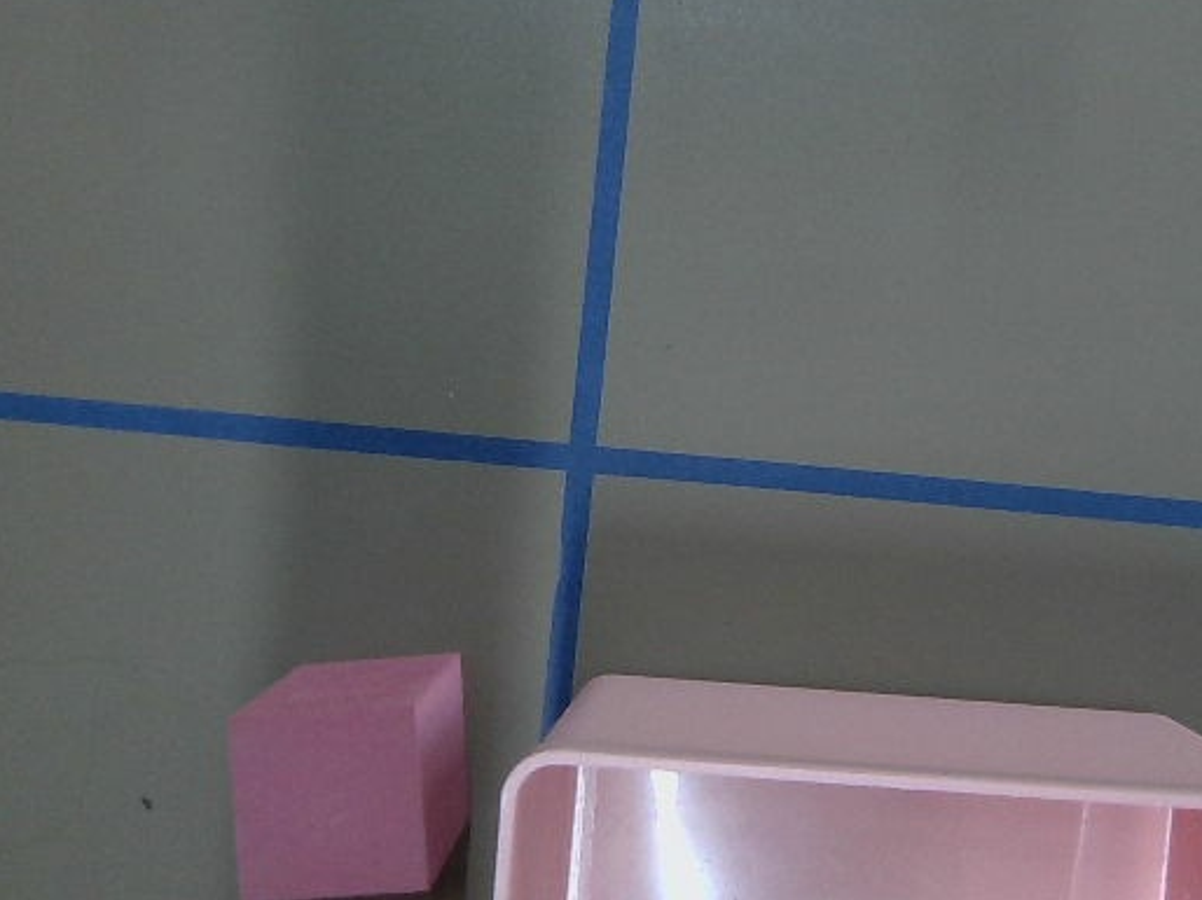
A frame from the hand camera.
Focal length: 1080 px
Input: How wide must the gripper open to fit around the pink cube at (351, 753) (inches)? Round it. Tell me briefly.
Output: That'd be about 3 inches.
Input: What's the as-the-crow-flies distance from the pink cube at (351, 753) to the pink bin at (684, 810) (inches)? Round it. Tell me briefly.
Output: It's about 5 inches.
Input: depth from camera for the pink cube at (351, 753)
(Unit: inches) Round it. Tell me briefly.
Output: It's 13 inches away.
